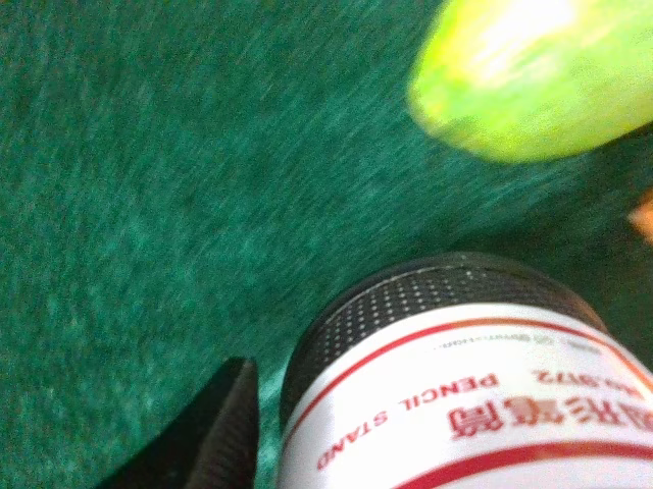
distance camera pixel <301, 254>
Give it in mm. Roughly 215 mm.
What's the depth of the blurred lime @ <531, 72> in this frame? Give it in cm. The depth is 14.9 cm.
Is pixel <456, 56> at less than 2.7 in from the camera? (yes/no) No
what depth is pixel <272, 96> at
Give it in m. Looks like 0.201 m.
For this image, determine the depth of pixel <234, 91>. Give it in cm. Close to 20.0 cm.
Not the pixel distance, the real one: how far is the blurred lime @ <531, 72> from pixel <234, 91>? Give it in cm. The distance is about 9.4 cm.
